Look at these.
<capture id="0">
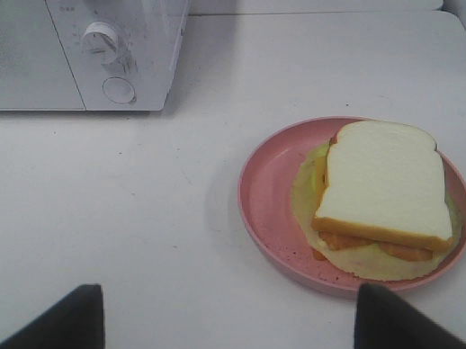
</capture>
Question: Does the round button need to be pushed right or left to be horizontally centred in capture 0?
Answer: Right

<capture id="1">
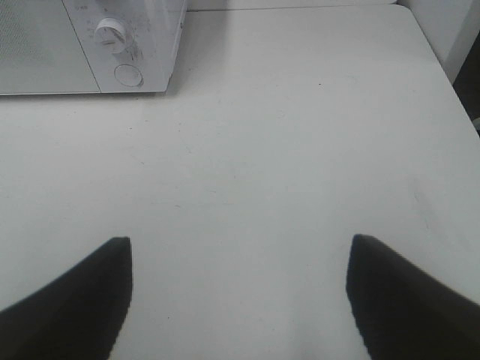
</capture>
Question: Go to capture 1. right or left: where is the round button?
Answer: Left

